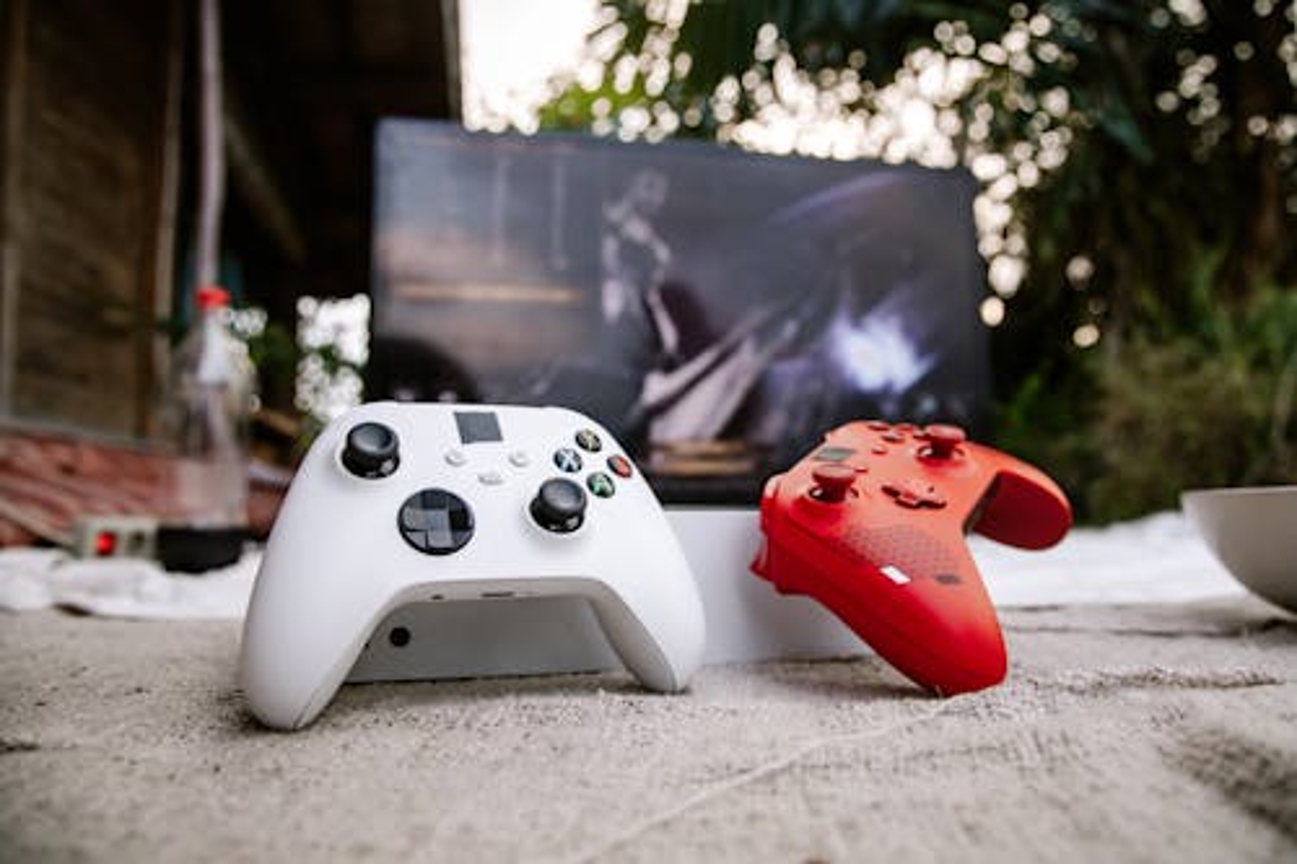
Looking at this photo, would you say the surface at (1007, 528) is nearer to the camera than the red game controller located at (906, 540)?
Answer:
No.
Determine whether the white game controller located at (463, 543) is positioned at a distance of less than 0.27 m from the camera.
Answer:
No.
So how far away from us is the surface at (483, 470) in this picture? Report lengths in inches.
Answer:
14.6 in.
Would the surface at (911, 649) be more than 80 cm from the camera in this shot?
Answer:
No.
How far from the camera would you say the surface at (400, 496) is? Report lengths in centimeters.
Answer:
35.5 cm.
